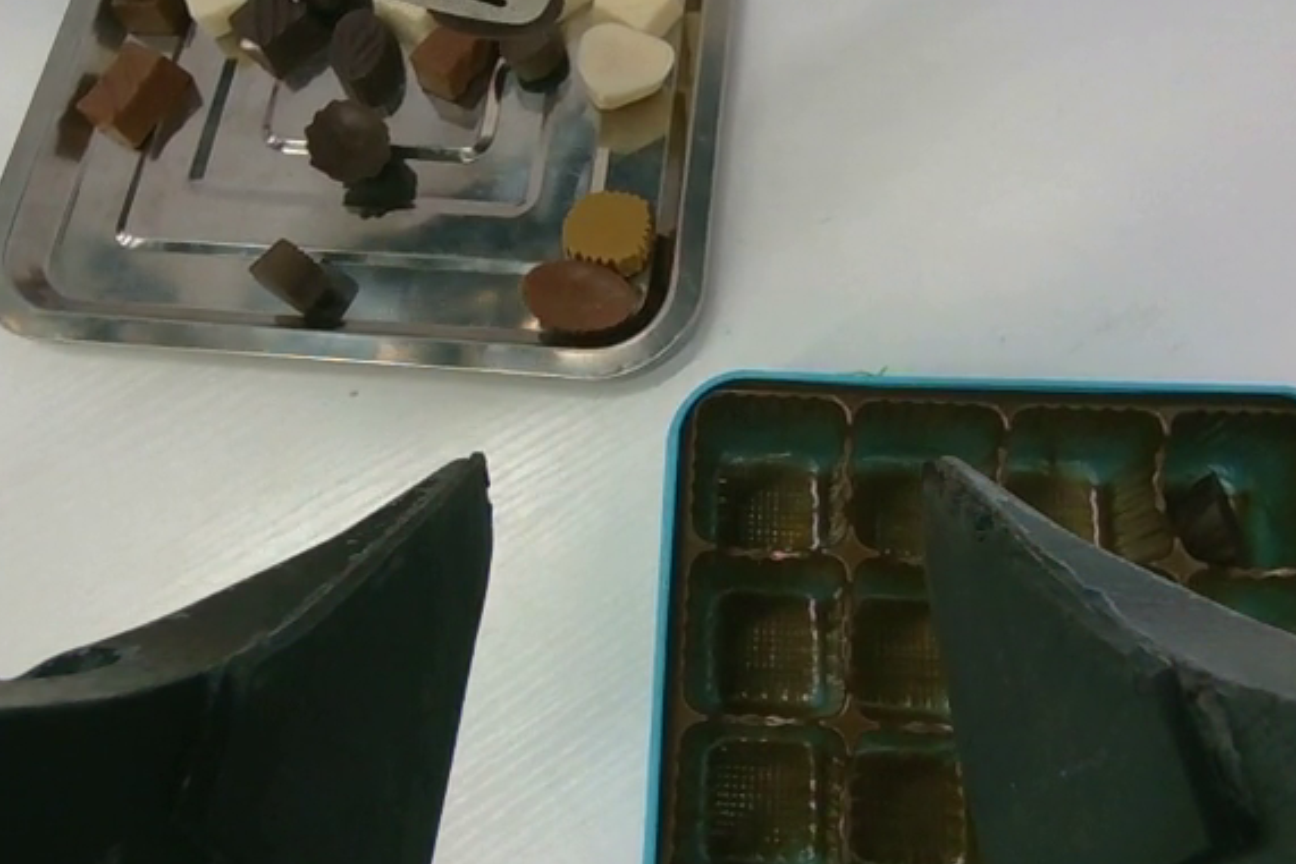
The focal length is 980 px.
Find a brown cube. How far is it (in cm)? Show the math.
Position in the image: (139, 96)
Edge pixels: (109, 132), (169, 59)
Size in pixels = √((169 - 109)² + (132 - 59)²) = 94 px
Physical size ≈ 3.5 cm
Distance = focal length × physical size / size in pixels = 980 × 3.5 / 94 = 36.5 cm
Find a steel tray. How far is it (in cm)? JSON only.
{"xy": [125, 232], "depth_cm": 35.5}
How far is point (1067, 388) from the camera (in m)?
0.264
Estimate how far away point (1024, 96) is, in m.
0.361
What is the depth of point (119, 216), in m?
0.358
